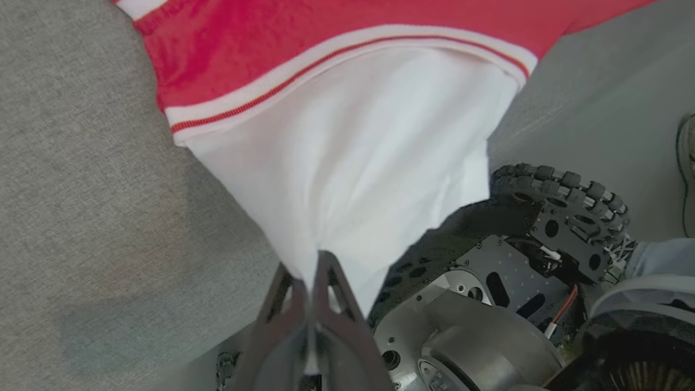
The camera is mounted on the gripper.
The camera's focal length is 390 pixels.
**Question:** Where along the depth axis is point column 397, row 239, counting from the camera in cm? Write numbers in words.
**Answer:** Thirteen centimetres.

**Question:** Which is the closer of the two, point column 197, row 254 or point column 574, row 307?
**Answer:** Point column 197, row 254.

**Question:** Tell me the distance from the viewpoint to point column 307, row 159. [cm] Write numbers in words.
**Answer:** Twelve centimetres.

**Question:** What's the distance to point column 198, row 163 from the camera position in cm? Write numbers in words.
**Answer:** Nineteen centimetres.

